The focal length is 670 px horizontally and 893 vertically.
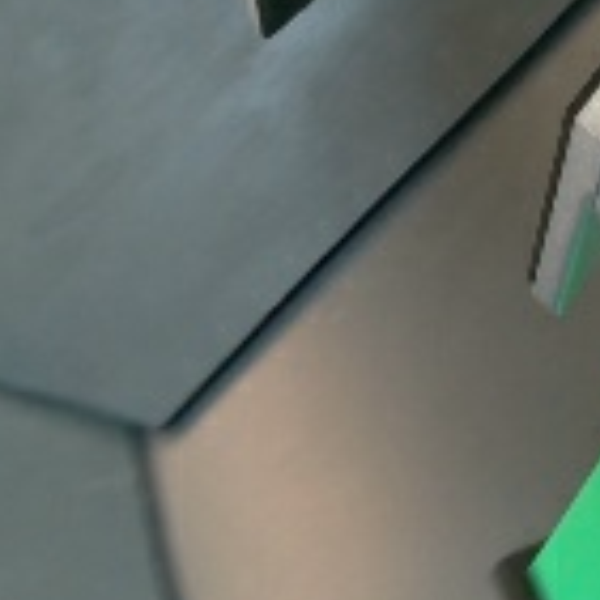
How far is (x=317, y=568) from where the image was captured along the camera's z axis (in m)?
0.296

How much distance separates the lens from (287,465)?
0.319 metres

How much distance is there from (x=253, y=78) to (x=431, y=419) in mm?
149

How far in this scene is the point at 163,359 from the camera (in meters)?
0.353

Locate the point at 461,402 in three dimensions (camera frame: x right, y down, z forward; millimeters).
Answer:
(69, 33, 279)

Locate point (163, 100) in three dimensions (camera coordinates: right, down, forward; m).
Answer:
(-0.066, -0.074, 0.332)

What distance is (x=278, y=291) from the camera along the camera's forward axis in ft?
1.114

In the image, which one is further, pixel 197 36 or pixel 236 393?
pixel 236 393

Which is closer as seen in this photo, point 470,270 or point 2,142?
point 470,270

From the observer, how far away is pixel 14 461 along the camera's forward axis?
35.4 centimetres

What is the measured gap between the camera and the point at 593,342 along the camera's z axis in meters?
0.255

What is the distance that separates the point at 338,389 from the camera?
316mm

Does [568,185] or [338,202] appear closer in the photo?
[568,185]

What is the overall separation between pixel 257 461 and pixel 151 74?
151 mm

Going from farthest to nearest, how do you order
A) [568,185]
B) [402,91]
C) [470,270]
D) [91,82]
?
[91,82] > [402,91] > [470,270] > [568,185]

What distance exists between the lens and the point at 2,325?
0.363 metres

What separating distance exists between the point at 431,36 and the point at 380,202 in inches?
2.61

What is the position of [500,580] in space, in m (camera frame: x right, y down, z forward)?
(0.066, 0.070, 0.216)

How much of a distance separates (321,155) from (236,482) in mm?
127

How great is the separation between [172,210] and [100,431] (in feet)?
0.332

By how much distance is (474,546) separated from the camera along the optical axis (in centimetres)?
26.0

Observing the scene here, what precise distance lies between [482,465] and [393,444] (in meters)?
0.042

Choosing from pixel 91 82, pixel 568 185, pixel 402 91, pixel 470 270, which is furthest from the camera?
pixel 91 82
